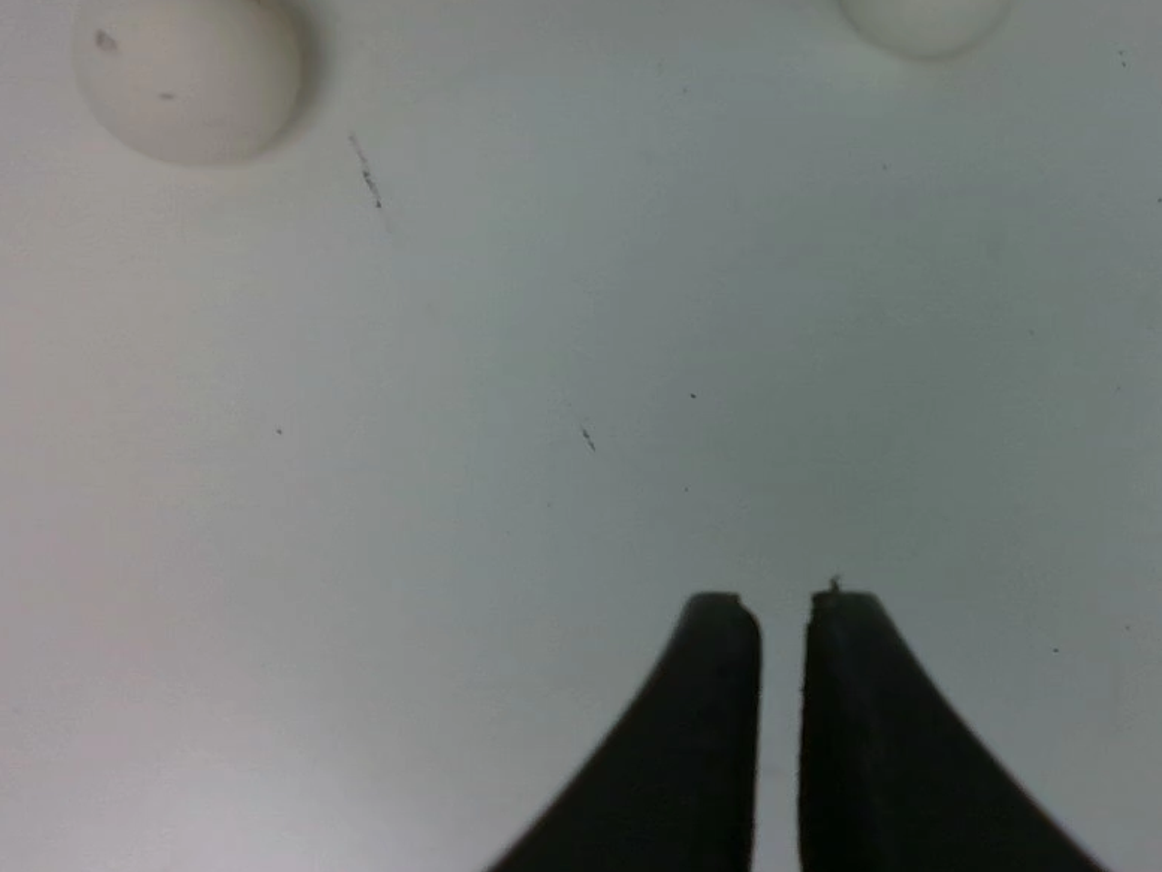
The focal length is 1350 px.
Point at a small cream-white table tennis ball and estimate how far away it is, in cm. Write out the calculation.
Location: (189, 72)
Endpoints: (74, 59), (301, 59)
Span in pixels = 301 - 74 = 227 px
True span ≈ 4.2 cm
Distance = focal length × true span / span in pixels = 1350 × 4.2 / 227 = 25.0 cm
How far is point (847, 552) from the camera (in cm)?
28.6
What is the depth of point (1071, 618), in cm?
29.3
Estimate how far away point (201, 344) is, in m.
0.270
